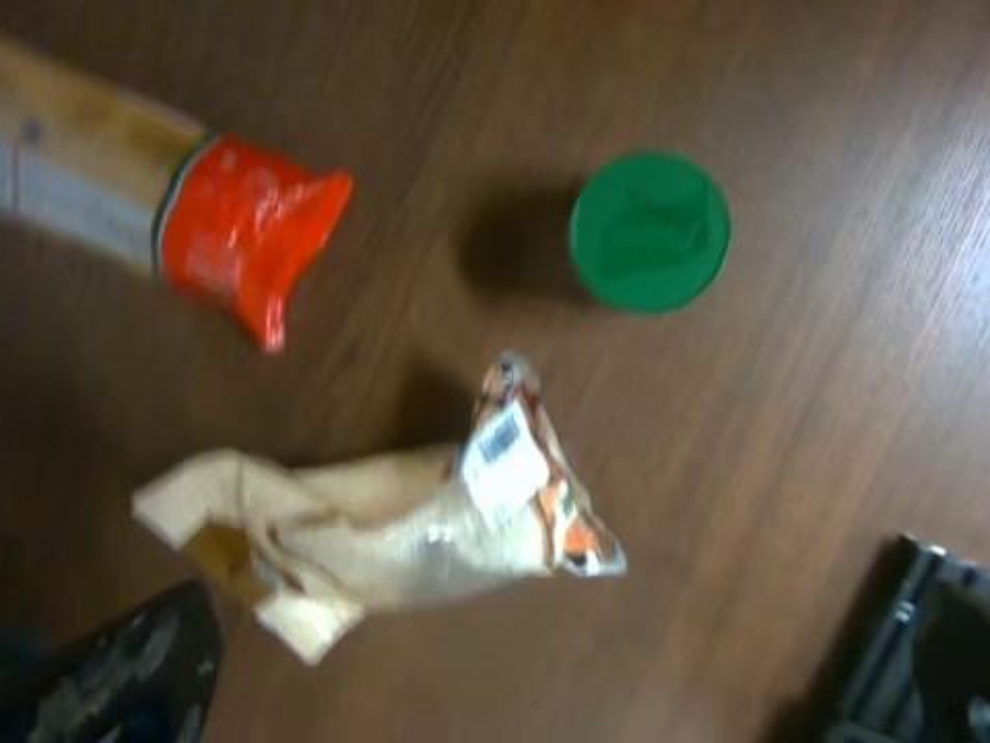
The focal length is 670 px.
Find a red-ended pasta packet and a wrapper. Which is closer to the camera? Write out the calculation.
Red-ended pasta packet: at (252, 213), depth: about 32.9 cm
Wrapper: at (403, 529), depth: about 29.8 cm
Comparison: 29.8 < 32.9
Closer: wrapper
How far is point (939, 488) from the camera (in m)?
0.365
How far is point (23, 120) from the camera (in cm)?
32.8
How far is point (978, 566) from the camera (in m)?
0.365
